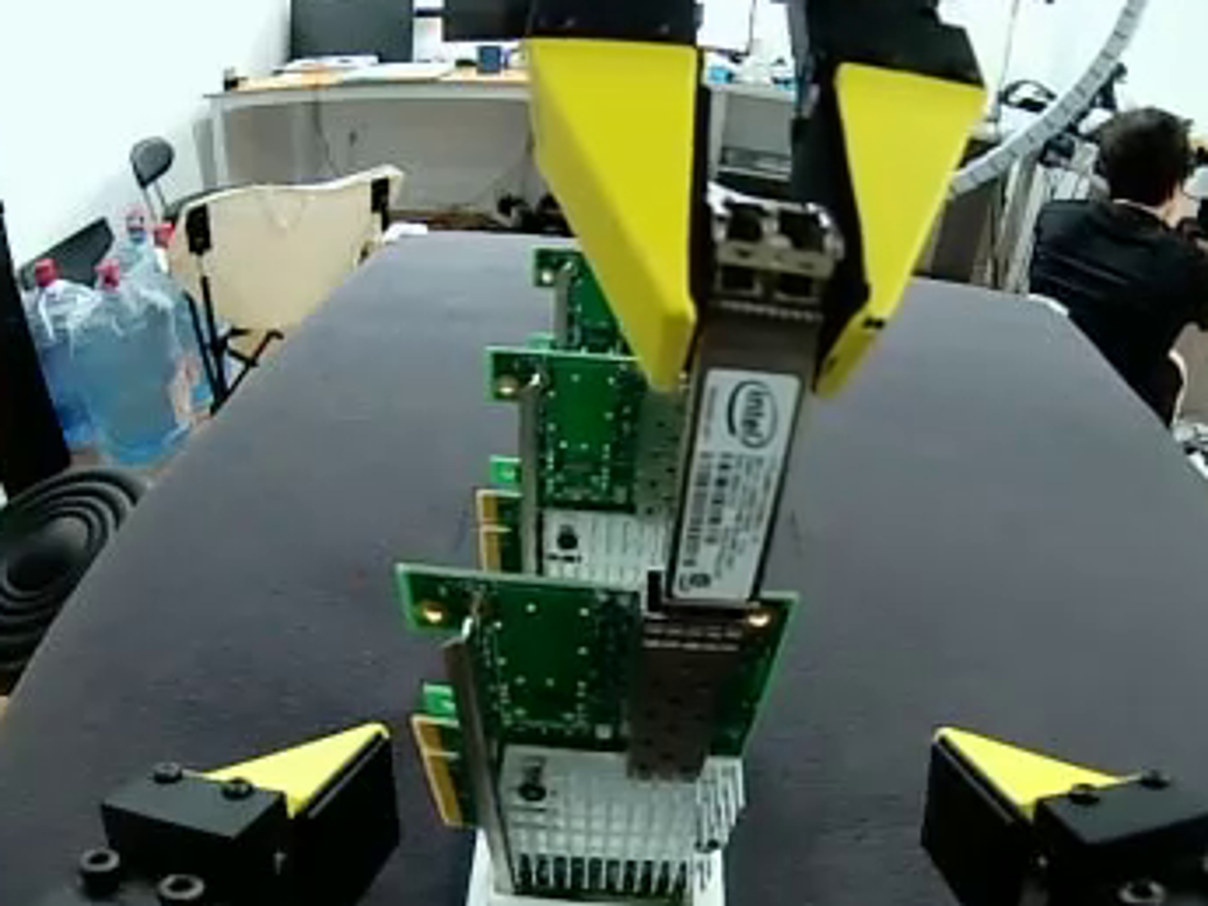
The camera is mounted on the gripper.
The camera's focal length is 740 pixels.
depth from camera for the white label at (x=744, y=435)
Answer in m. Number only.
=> 0.09
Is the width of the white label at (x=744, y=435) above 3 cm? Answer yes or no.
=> no
